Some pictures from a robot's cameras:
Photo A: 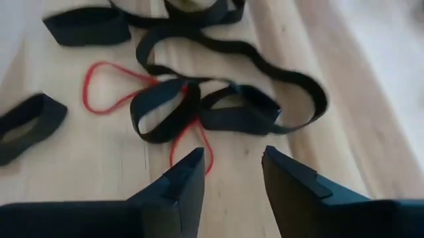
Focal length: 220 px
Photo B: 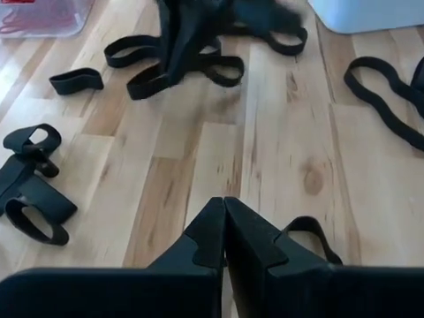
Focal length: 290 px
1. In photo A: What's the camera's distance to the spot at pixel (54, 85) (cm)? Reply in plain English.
That's 16.2 cm.
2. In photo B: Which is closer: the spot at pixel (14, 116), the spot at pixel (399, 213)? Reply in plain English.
Pretty sure it's the spot at pixel (399, 213).
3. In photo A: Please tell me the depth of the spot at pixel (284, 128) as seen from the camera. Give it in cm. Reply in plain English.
That's 14.8 cm.
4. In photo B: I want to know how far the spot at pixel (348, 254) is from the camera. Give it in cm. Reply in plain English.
The spot at pixel (348, 254) sits about 22.8 cm away.
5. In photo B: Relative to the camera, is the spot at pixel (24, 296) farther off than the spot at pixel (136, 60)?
nope
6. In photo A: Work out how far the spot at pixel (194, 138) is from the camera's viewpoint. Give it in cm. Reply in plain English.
The depth is 15.2 cm.
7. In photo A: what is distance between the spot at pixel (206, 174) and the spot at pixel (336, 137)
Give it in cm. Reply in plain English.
Close to 9.7 cm.
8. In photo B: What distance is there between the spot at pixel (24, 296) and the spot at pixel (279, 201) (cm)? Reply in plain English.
Roughly 23.5 cm in a straight line.
